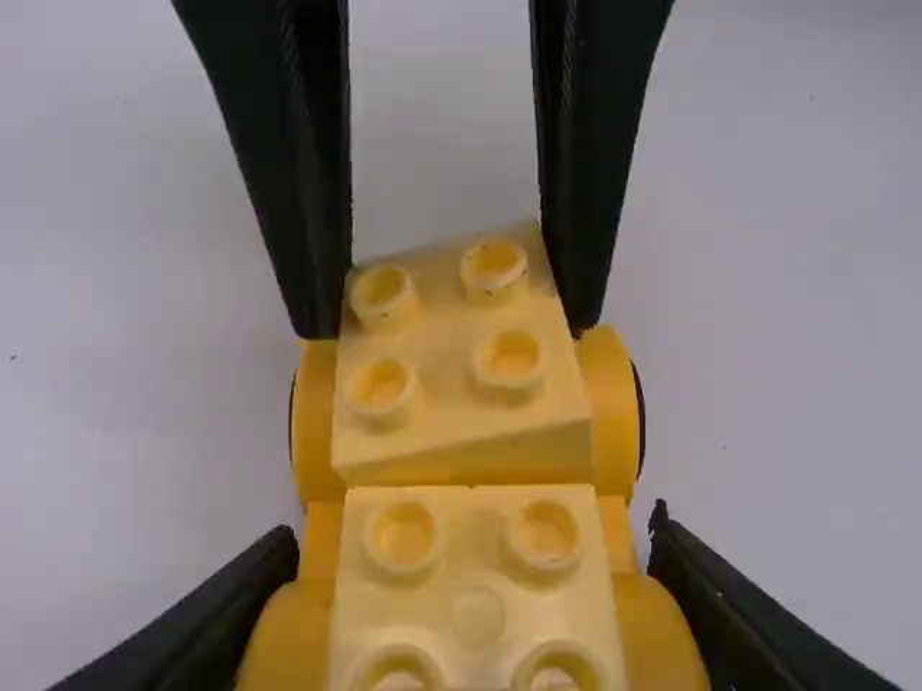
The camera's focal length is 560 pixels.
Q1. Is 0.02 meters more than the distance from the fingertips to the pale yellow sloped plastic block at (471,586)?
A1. No

